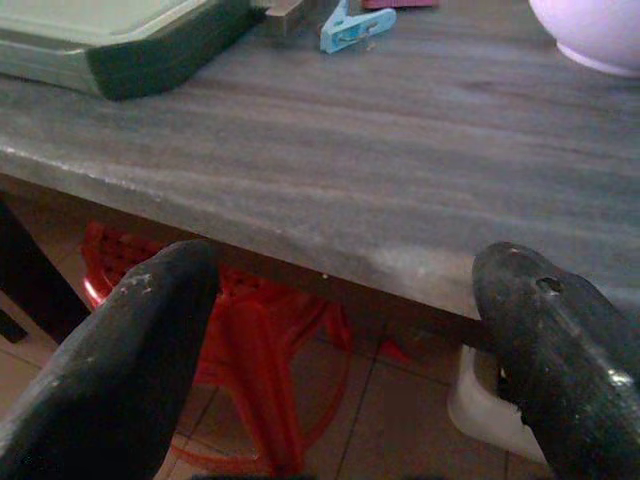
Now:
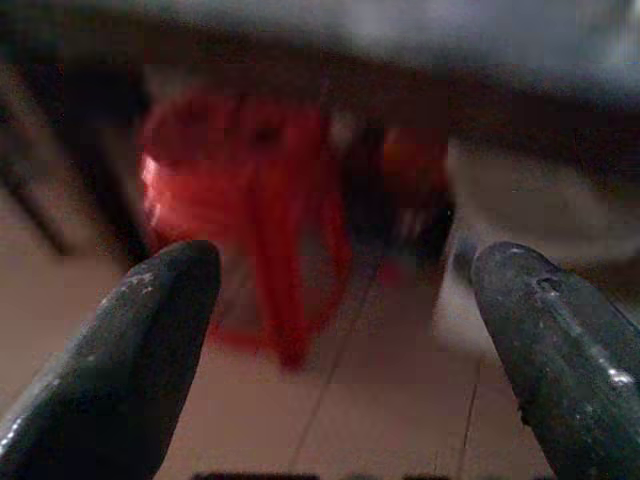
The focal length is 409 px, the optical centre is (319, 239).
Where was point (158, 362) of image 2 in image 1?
on the gripper
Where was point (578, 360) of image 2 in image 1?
on the gripper
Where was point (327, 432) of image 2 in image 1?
out of view
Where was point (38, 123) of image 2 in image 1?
out of view
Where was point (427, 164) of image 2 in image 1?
hidden
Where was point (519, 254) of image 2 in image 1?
on the gripper
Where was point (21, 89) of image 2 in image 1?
out of view
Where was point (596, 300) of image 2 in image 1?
on the gripper
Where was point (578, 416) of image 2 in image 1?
on the gripper
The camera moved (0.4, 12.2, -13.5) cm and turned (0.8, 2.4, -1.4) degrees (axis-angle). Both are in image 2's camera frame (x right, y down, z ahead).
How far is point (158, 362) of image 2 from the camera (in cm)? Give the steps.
Same point in image 1: it moves with the camera, so can't triangulate
Depth by eye ~ 6.7 cm
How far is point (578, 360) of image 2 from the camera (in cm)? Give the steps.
Same point in image 1: it moves with the camera, so can't triangulate
Depth by eye ~ 6.3 cm
